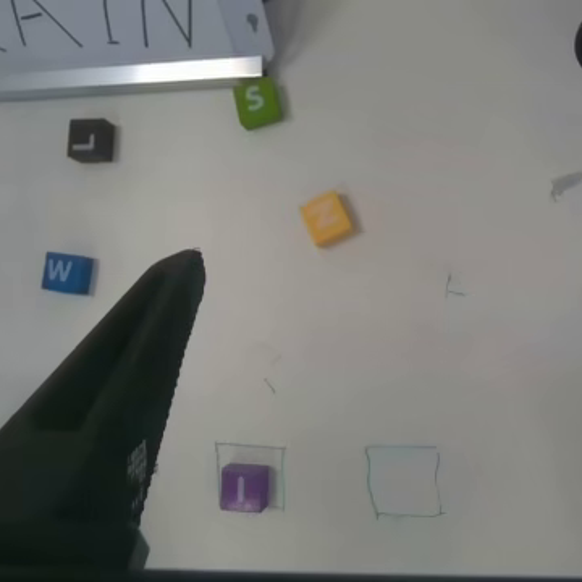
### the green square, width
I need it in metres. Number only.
0.03

